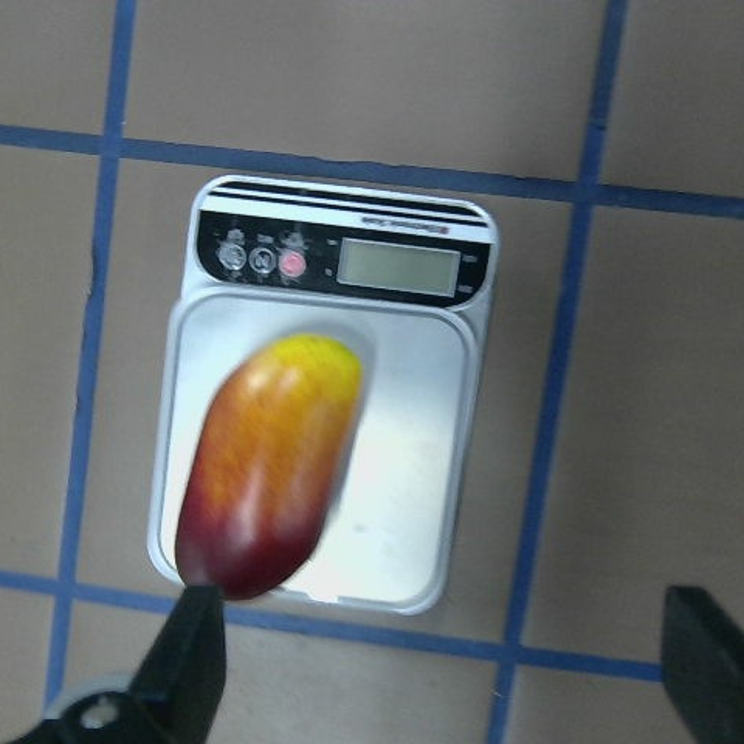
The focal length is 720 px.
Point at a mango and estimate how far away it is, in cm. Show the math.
Position in the image: (276, 433)
Endpoints: (226, 597), (306, 333)
Apparent size = sqrt((306 - 226)^2 + (597 - 333)^2) = 276 px
Actual size: about 11.2 cm
Distance from the camera = focal length * actual size / apparent size = 720 * 11.2 / 276 = 29.2 cm
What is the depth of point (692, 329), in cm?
35.4
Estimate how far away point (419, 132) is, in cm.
35.4
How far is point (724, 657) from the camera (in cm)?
12.0
